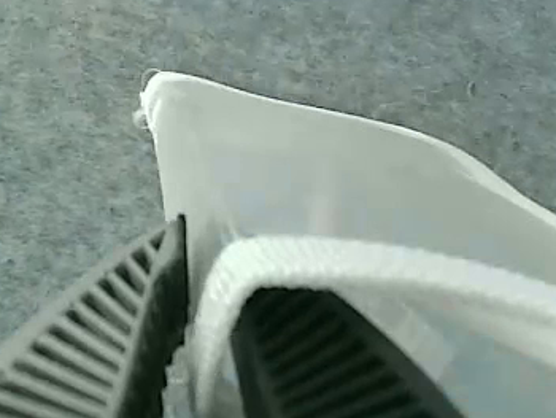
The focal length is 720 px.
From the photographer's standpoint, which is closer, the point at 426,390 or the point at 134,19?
the point at 426,390

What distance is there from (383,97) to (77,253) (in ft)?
0.490

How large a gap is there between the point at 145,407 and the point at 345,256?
1.54 inches

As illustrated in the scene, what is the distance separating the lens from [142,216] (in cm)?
28.5

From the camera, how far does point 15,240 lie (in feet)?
0.902

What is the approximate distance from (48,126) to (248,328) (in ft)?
0.687

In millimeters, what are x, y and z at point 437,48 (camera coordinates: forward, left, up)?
(339, -76, 76)

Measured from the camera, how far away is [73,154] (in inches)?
11.39

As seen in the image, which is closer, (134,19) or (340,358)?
(340,358)

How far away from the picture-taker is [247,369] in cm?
10.6

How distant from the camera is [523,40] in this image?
35.0 cm

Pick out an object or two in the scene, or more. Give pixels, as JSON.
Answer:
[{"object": "white pouch", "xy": [361, 189]}]

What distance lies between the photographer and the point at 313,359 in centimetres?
10.0

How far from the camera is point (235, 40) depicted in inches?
12.59

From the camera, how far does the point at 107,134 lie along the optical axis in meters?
0.295

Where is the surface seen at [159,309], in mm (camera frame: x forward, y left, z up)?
(113, 18, -16)

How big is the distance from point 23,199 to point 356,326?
0.210 metres

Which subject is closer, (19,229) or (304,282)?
(304,282)
